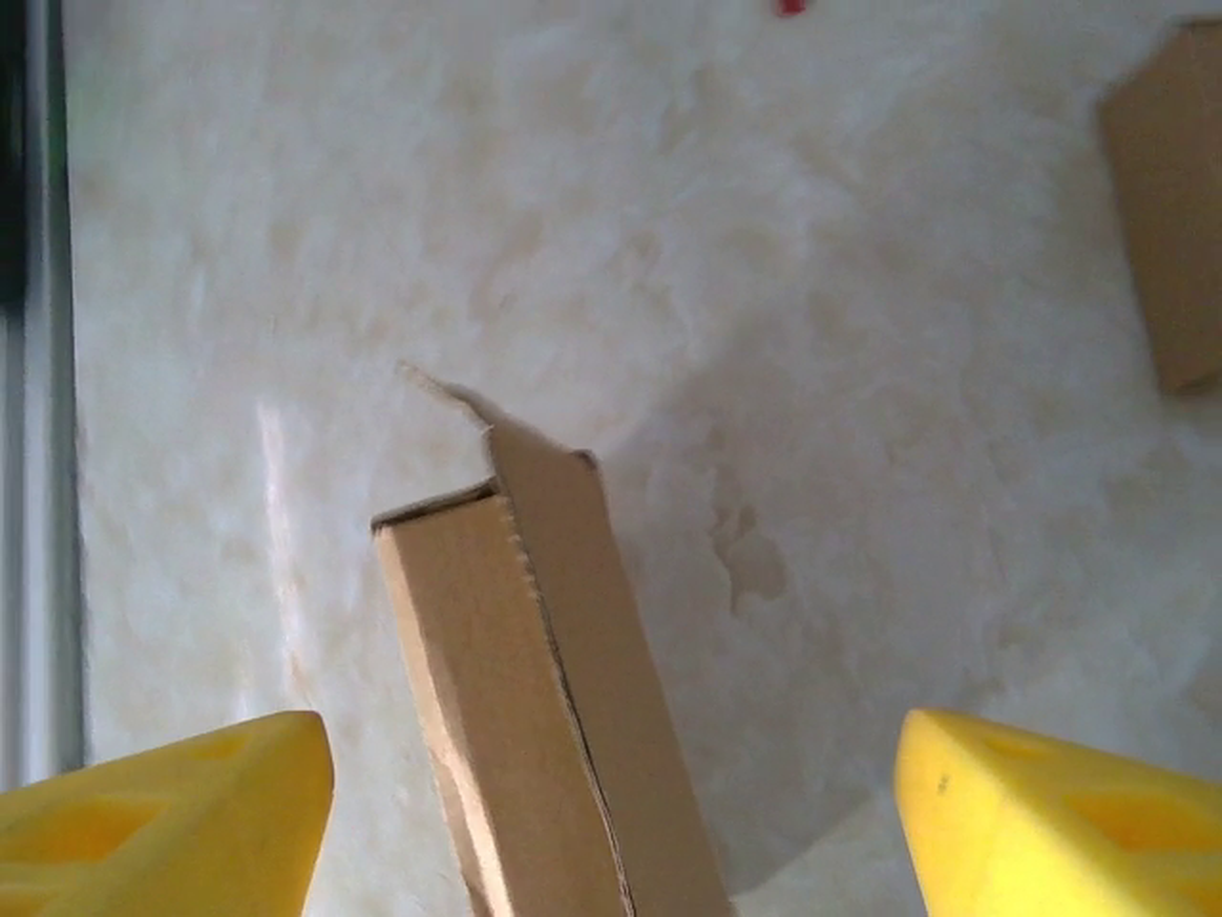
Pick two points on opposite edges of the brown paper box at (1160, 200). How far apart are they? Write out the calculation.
True size ≈ 14.7 cm
Endpoints: (1160, 46), (1160, 386)
Apparent size = 386 - 46 = 340 px
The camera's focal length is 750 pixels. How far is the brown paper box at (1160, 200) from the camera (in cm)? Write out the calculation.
Distance from the camera = focal length * true size / apparent size = 750 * 14.7 / 340 = 32.4 cm
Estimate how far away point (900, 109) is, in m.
0.362
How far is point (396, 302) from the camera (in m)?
0.340
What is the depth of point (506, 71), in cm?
36.7
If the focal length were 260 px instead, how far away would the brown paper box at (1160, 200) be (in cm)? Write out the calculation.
Distance from the camera = focal length * true size / apparent size = 260 * 14.7 / 340 = 11.2 cm
